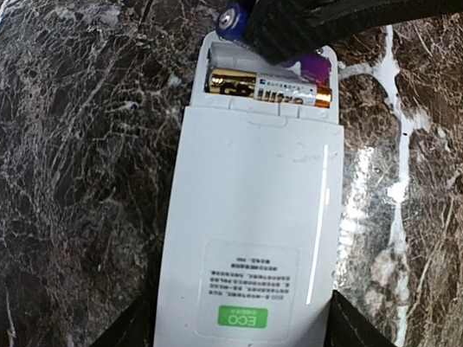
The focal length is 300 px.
Input: Distance of the battery near (x=266, y=87) from the lens?
(A) 10.0 cm
(B) 17.0 cm
Output: (A) 10.0 cm
Input: Please tell me how long the battery near (x=266, y=87) is.
(A) 4.4 cm
(B) 31.0 cm
(C) 8.4 cm
(D) 16.1 cm
Output: (A) 4.4 cm
